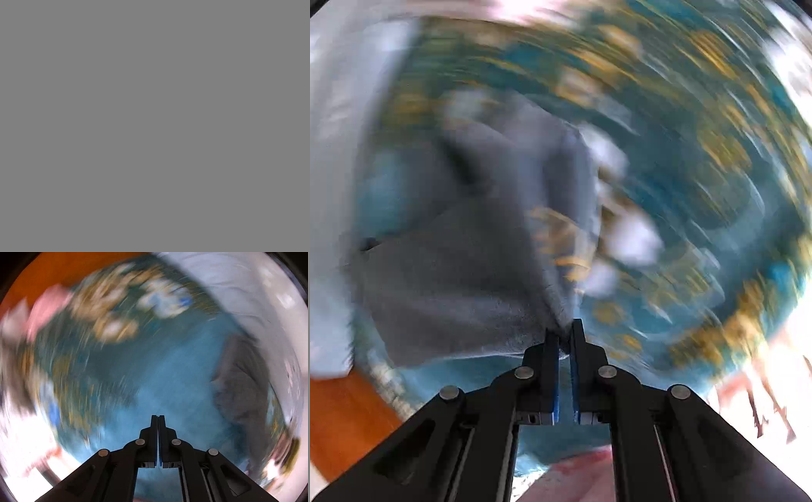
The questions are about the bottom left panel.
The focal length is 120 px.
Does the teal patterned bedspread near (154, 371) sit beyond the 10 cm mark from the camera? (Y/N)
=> Y
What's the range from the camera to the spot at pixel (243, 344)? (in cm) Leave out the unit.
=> 38
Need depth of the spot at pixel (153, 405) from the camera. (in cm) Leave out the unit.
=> 30
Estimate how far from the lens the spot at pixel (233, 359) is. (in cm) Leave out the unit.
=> 36
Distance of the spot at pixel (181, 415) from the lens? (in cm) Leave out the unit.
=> 30
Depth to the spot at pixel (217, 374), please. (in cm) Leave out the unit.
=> 34
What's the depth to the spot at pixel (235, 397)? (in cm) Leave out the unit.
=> 34
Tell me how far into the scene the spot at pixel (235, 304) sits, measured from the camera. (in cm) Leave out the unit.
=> 33
